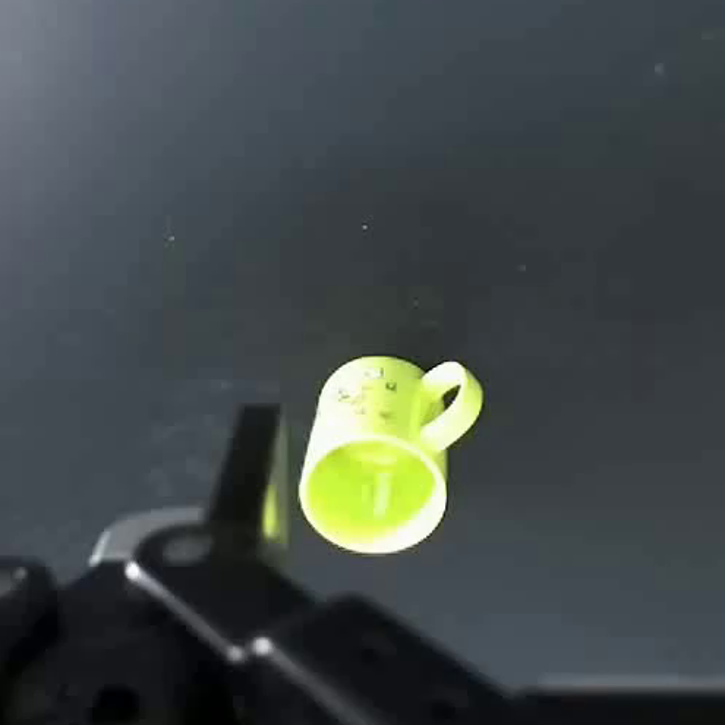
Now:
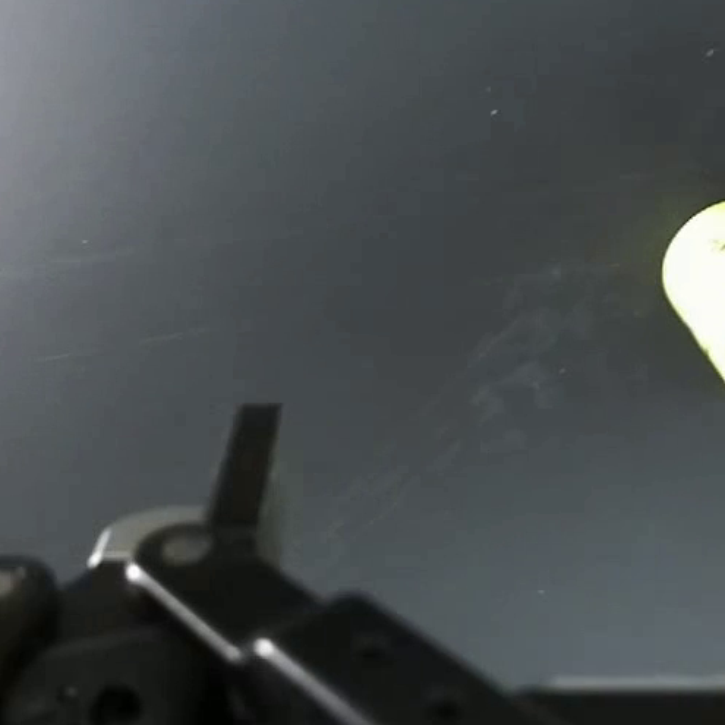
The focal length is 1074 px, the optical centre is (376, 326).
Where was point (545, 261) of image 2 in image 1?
[213, 372]
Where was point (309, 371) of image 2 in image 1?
[4, 420]
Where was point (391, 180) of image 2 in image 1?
[78, 277]
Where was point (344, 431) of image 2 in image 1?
[33, 478]
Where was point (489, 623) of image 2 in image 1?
hidden
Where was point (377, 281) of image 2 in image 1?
[64, 358]
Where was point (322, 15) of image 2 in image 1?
[22, 131]
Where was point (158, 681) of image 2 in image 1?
on the gripper
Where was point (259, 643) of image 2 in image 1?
on the gripper
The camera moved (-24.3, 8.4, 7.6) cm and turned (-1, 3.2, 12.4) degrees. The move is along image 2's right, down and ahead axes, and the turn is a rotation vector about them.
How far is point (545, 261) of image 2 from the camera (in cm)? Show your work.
In image 1: (213, 372)
Lens distortion: small
Without the rotation = (213, 372) rotated by (1, -3.2, -12.4) degrees = (164, 394)
Disparity in x = 164 - 545 = -381 px
Pixels from centre = 164 - 376 = -212 px
Depth = (focal length * move right - pixels from centre * move ahead) / disparity = (1074 * (-24.3) - (-212) * 7.6) / (-381) = (-26098.2 - (-1611.2)) / (-381) = -24487 / (-381) = 64.3 cm
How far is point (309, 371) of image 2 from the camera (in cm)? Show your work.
In image 1: (4, 420)
Lens distortion: small
Without the rotation = (4, 420) rotated by (1, -3.2, -12.4) degrees = (-36, 489)
Disparity in x = -36 - 309 = -345 px
Pixels from centre = -36 - 376 = -412 px
Depth = (focal length * move right - pixels from centre * move ahead) / disparity = (1074 * (-24.3) - (-412) * 7.6) / (-345) = (-26098.2 - (-3131.2)) / (-345) = -22967 / (-345) = 66.6 cm
